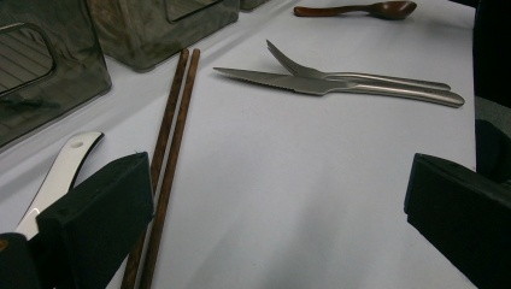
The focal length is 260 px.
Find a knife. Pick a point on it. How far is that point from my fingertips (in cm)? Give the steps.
Where the fingertips would meet: at (278, 162), depth ≈ 11.4 cm
Knife: at (305, 86), depth ≈ 22.9 cm
Ahead = object depth - fingertip depth = 22.9 - 11.4 = 11.5 cm
Right of the fingertips ≈ 3.4 cm
Down from the fingertips ≈ -5.9 cm
Total distance = √(ahead² + right² + down²) = √(11.5² + 3.4² + (-5.9)²) = 13.4 cm
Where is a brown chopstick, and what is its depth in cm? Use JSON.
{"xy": [134, 259], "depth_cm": 12.4}
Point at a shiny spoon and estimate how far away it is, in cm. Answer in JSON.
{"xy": [386, 11], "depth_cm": 35.0}
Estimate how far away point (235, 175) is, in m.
0.166
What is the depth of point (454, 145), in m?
0.210
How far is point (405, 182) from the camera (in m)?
0.179
